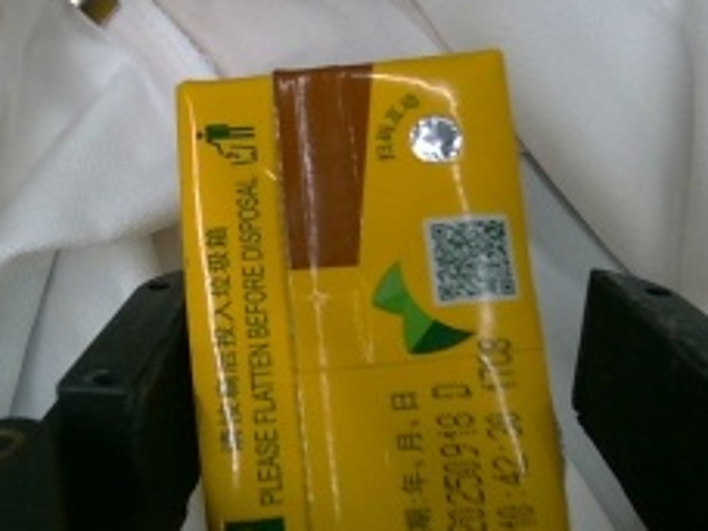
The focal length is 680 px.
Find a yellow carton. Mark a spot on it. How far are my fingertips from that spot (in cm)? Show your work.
Where the fingertips would meet: pixel (384, 303), depth ≈ 11.2 cm
Yellow carton: pixel (380, 448), depth ≈ 7.2 cm
Forward = object depth - fingertip depth = 7.2 - 11.2 = -4.0 cm
Right of the fingertips ≈ -0.4 cm
Down from the fingertips ≈ 1.3 cm
Total distance = √(forward² + right² + down²) = √((-4.0)² + (-0.4)² + 1.3²) = 4.2 cm
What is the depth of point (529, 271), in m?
0.076
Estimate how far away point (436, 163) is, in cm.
7.8
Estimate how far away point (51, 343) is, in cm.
16.7
